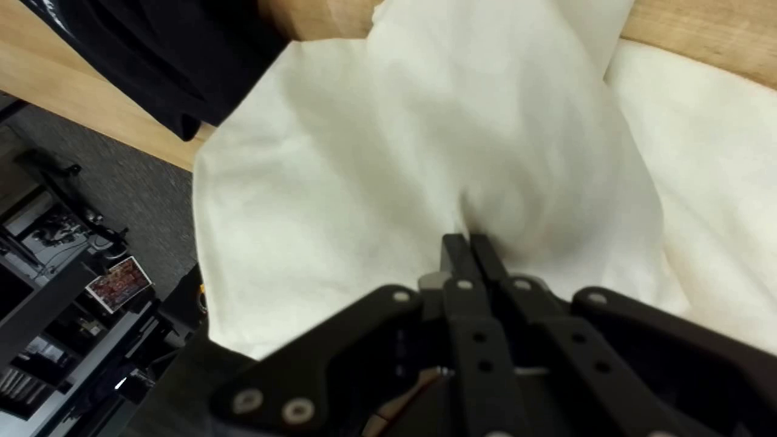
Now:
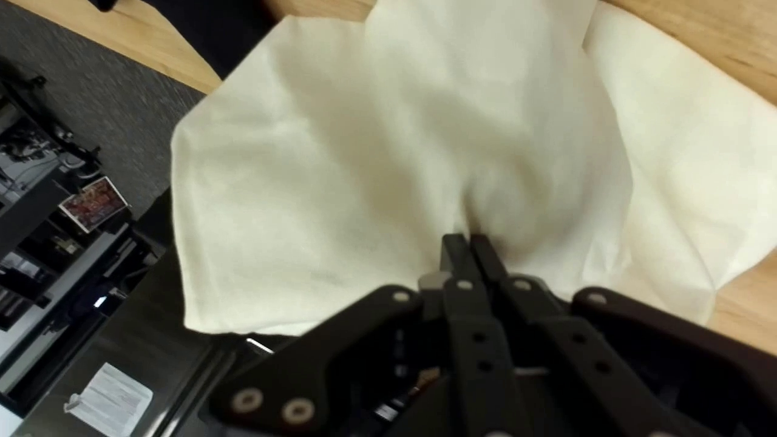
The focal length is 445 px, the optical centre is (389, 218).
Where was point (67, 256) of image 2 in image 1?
[91, 338]
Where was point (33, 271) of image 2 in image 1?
[56, 355]
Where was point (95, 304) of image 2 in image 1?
[115, 387]
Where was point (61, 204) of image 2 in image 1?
[87, 285]
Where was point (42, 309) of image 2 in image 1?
[63, 395]
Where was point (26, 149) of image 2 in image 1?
[58, 233]
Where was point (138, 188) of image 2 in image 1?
[162, 266]
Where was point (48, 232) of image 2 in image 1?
[74, 314]
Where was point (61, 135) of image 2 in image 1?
[91, 218]
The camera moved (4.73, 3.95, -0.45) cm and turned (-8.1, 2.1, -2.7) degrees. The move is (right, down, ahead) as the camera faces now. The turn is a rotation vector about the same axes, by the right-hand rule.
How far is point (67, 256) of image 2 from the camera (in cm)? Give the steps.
Match in image 1: (91, 338)
Lens distortion: small
With the camera's turn undone = (91, 338) rotated by (8.1, -2.1, 2.7) degrees = (71, 260)
Shift in x = 71 - 67 = 4 px, too small to triangulate
Depth by eye ≈ 498.8 cm
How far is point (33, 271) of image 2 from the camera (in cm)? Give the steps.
Match in image 1: (56, 355)
Lens distortion: small
With the camera's turn undone = (56, 355) rotated by (8.1, -2.1, 2.7) degrees = (36, 276)
Shift in y = 276 - 271 = 5 px, too small to triangulate
Depth by eye ≈ 464.7 cm
